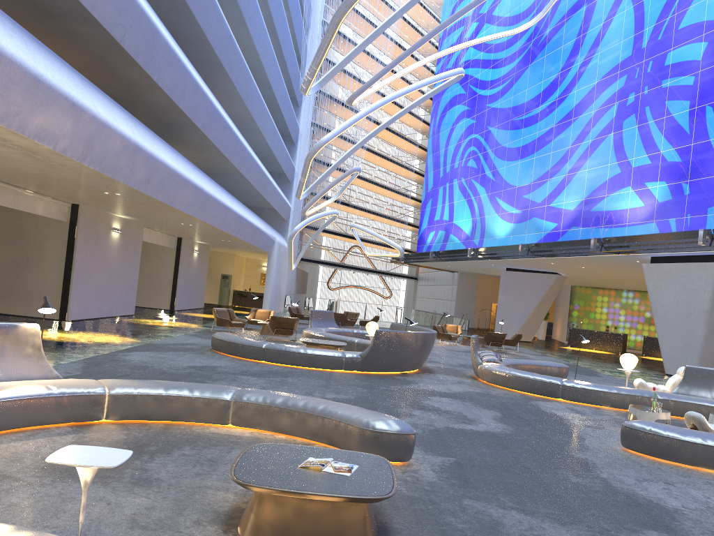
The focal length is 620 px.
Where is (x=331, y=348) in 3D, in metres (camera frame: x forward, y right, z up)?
(15.39, -0.63, -1.48)

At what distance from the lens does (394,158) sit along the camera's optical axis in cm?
5717

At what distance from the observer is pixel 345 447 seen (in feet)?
21.3

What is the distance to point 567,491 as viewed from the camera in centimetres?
602

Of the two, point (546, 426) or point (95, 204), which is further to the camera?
point (95, 204)

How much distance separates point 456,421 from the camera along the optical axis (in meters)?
8.99

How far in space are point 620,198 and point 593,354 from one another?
8563mm

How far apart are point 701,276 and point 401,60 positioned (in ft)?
43.0

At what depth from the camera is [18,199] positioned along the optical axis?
15.4 metres

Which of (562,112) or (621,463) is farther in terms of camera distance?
(562,112)

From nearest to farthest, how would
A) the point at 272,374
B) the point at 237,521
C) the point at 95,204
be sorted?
the point at 237,521 → the point at 272,374 → the point at 95,204

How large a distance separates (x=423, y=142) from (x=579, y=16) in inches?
1317

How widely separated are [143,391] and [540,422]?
6021 mm

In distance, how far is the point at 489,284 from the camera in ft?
163

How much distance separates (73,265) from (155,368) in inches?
348

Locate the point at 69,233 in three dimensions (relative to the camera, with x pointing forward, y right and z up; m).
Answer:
(18.04, -8.40, 1.62)

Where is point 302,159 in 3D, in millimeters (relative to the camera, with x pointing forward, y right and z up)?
(28171, -2495, 5905)

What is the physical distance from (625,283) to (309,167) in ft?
63.3

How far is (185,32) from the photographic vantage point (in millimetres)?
19192

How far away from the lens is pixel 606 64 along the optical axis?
26.2 meters

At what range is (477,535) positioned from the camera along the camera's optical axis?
15.1ft

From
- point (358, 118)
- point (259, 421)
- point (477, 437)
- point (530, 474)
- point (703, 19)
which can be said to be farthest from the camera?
point (358, 118)

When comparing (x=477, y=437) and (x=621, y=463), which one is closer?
(x=621, y=463)
